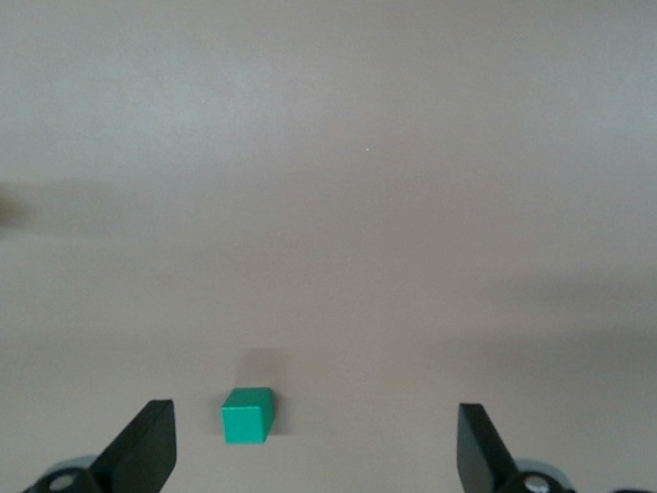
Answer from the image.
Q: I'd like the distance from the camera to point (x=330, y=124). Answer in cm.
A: I'd say 55.1 centimeters.
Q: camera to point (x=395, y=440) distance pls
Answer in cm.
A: Point (x=395, y=440) sits about 61.4 centimeters away.
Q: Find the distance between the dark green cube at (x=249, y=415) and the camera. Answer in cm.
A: 57.6 centimeters, roughly.
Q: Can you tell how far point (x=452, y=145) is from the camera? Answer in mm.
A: Depth: 541 millimeters.
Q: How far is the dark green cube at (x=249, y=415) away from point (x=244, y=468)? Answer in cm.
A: About 11.8 centimeters.
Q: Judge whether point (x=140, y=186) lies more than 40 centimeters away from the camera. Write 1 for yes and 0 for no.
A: 1
